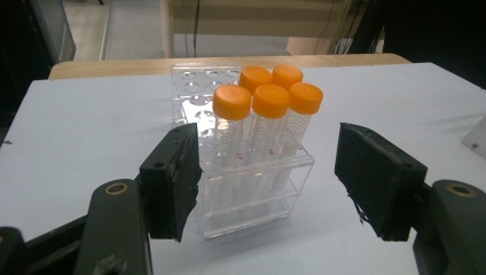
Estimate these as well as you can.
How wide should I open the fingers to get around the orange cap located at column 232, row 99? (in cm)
2.0 centimetres
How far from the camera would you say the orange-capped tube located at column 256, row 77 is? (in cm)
15.6 centimetres
